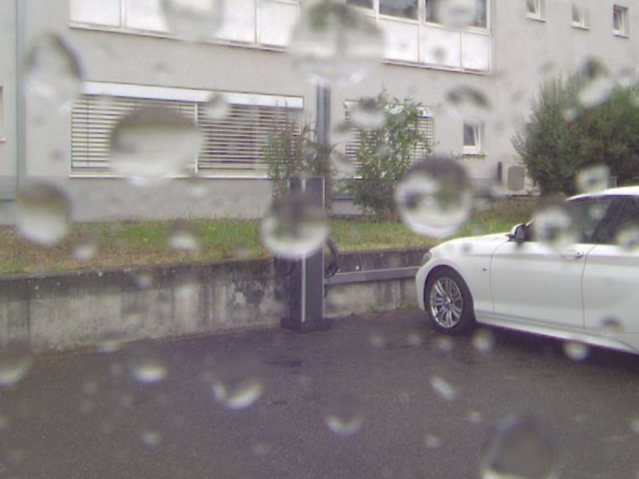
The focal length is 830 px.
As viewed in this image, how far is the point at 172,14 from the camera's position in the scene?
13774 millimetres

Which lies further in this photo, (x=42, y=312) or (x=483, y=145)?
(x=483, y=145)

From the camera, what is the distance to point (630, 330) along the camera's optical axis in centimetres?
633

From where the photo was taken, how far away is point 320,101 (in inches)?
602

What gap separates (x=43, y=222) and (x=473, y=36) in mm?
9993

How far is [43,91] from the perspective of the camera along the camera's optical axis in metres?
12.4

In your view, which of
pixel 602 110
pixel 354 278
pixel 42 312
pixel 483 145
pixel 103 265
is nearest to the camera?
pixel 42 312

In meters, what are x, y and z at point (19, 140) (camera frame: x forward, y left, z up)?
(12.30, 4.34, 1.39)

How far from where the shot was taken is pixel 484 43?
18.1 meters

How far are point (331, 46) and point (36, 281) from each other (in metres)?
9.43

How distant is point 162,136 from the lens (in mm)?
13701

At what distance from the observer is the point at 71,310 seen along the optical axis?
287 inches

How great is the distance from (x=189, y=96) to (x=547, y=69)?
934 centimetres

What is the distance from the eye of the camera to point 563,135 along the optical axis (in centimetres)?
1355

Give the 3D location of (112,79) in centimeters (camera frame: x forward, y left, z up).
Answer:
(1306, 321, 240)

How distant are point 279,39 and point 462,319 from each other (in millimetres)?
8557

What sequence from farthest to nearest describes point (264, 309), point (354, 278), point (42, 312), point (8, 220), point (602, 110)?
point (602, 110)
point (8, 220)
point (354, 278)
point (264, 309)
point (42, 312)

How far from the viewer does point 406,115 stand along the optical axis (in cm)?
1411

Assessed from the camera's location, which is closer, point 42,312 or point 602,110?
point 42,312

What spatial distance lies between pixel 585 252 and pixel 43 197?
8615mm

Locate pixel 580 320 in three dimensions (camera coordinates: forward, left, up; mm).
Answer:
(6713, -2130, -633)

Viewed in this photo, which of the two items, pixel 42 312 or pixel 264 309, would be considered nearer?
pixel 42 312

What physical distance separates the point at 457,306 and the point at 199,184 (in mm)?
7132
